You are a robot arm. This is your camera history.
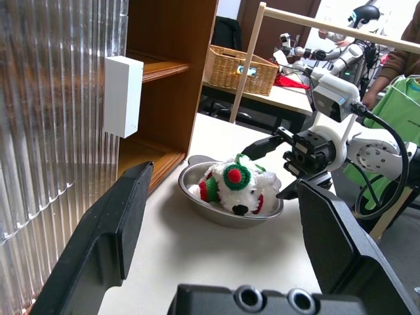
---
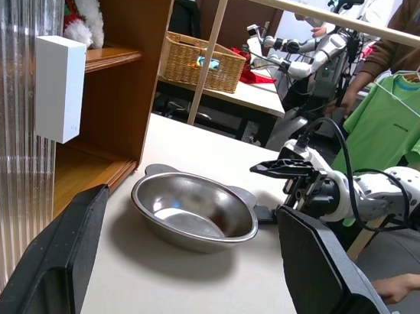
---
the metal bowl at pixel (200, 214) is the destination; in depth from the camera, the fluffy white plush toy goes farther
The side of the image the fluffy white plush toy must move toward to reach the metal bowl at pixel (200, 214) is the right.
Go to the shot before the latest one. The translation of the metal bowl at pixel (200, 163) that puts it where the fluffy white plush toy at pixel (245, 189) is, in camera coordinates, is 6 centimeters to the right, 3 centimeters down and 8 centimeters back.
